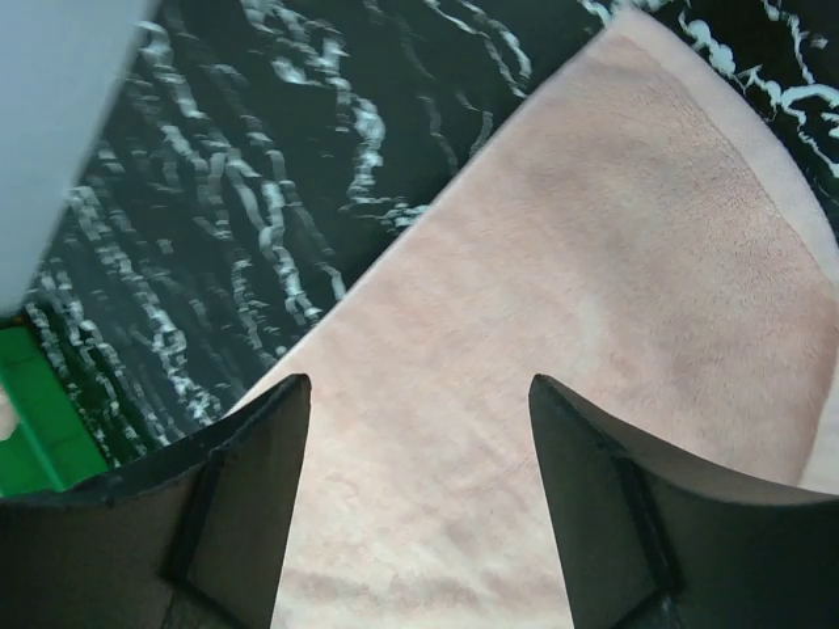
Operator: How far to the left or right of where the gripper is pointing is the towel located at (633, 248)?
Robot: right 0.111 meters
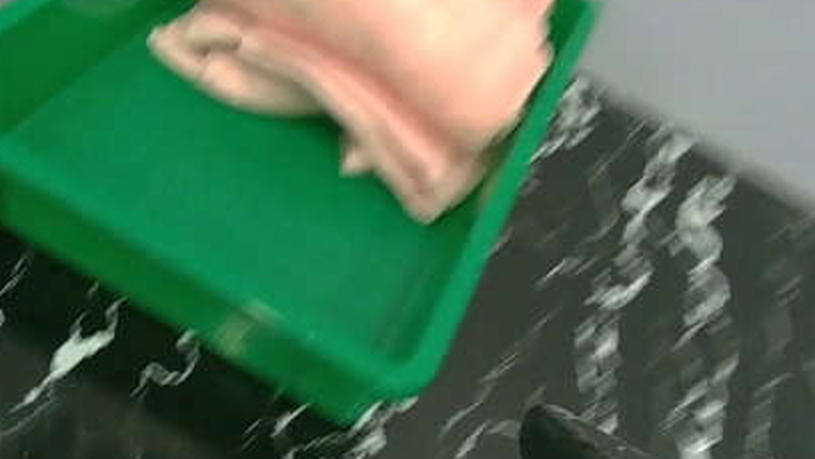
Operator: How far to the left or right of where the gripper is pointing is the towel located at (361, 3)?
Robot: right 0.027 meters
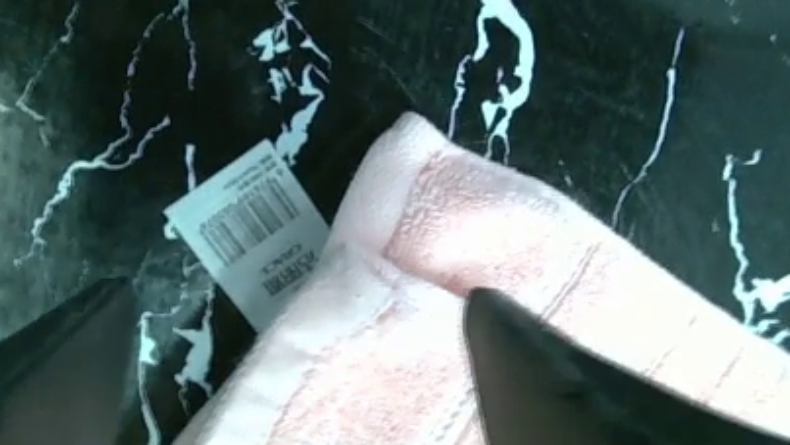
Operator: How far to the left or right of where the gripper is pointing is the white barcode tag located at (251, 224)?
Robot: left 0.012 meters
